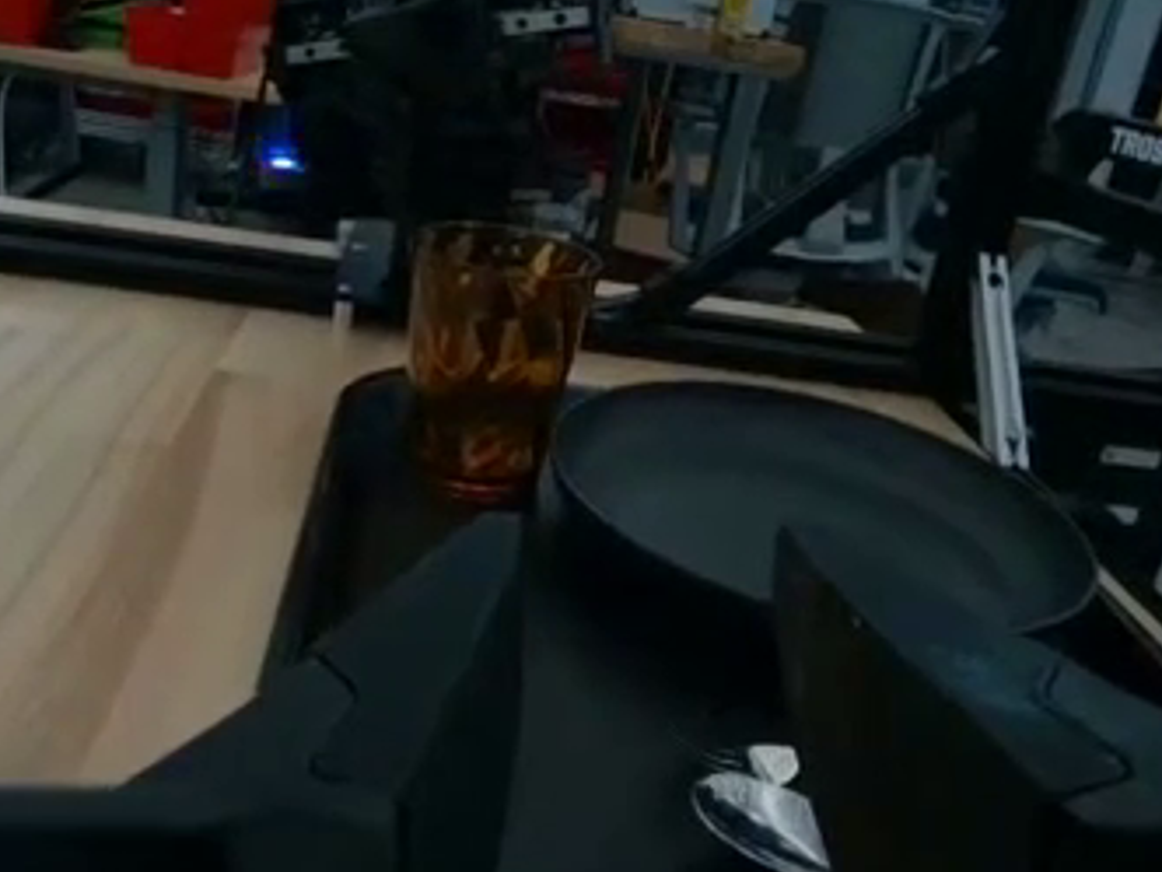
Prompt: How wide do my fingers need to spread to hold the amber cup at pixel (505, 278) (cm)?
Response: about 7.2 centimetres

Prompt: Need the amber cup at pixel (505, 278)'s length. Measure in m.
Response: about 0.127 metres

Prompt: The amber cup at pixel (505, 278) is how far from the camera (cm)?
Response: about 49.0 centimetres

